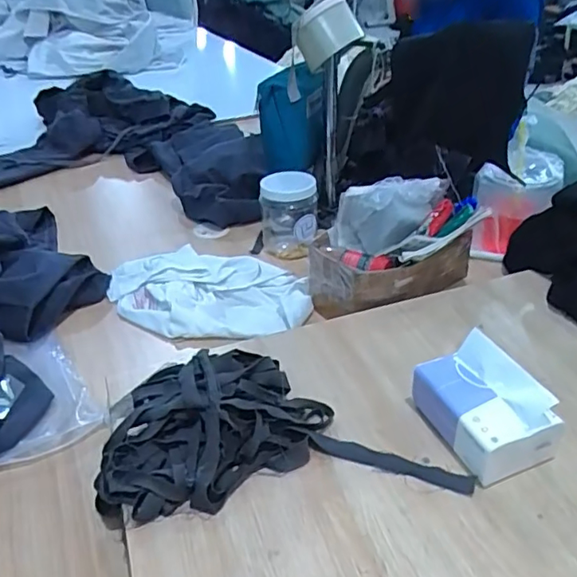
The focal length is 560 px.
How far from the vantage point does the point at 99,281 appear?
2.800 feet

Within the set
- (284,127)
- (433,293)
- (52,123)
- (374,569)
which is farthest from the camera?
(52,123)

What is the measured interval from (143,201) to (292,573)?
876mm

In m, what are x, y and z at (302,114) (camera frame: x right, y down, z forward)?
(0.024, -0.303, 0.970)

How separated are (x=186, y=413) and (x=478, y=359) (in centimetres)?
29.1

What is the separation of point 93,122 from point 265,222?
0.674 m

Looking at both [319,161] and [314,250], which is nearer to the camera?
[314,250]

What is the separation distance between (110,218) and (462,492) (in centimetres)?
86.1

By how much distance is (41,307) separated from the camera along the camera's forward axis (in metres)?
0.776

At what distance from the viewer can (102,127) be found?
1415 millimetres

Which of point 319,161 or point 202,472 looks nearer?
point 202,472

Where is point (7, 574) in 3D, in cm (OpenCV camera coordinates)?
(-25.2, 25.6, 50.0)

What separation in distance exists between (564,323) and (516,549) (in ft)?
1.130

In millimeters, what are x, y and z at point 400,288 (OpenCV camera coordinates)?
(149, -1, 745)

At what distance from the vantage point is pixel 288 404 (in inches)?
22.35

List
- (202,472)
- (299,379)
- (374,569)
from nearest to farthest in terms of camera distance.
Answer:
(374,569) → (202,472) → (299,379)

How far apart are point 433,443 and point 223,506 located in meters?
0.208

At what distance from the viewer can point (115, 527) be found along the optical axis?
541mm

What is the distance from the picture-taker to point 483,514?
0.488 meters

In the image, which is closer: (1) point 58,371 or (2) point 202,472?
(2) point 202,472

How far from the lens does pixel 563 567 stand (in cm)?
44.9

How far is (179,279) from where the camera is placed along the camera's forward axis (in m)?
0.821

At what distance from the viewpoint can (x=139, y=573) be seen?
0.459 metres
